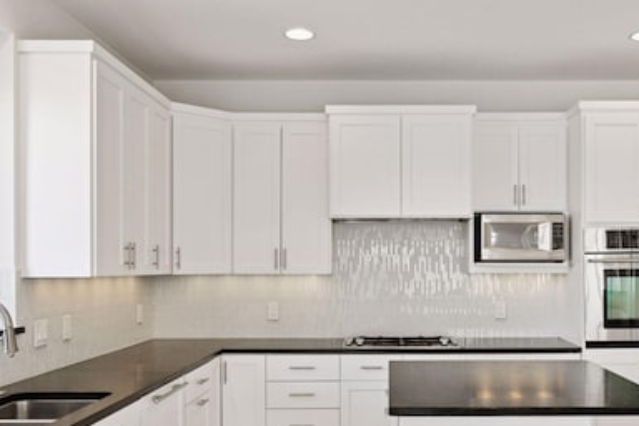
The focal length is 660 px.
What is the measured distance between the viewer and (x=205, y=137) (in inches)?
172

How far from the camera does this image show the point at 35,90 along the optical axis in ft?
10.1

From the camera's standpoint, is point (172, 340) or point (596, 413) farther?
point (172, 340)

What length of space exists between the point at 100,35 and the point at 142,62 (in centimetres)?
51

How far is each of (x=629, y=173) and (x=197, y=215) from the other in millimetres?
2725

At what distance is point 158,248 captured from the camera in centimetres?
394

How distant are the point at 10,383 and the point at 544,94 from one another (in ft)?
12.1

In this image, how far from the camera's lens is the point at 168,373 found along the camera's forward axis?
312 centimetres

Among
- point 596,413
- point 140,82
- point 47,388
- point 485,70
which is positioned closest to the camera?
point 596,413

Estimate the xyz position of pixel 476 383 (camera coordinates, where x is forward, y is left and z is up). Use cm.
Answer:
(246, -60, -66)

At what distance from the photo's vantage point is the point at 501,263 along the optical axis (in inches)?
166

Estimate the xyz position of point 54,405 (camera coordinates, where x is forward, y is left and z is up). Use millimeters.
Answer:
(2654, 1034, -757)

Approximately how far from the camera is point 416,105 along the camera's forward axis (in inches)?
173

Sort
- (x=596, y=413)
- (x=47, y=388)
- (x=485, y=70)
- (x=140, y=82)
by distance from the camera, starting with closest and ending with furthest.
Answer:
(x=596, y=413) → (x=47, y=388) → (x=140, y=82) → (x=485, y=70)

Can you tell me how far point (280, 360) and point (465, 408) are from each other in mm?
2093

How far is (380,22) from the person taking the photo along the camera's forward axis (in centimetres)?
355

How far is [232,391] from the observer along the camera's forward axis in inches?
158

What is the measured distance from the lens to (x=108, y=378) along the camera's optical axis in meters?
3.01

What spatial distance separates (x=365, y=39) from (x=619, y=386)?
93.2 inches

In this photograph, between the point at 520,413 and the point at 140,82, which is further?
the point at 140,82

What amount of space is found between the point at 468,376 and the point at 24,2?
8.39 ft

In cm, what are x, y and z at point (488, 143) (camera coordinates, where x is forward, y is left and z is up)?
(431, -112, 45)

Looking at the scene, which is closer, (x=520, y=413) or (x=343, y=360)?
(x=520, y=413)
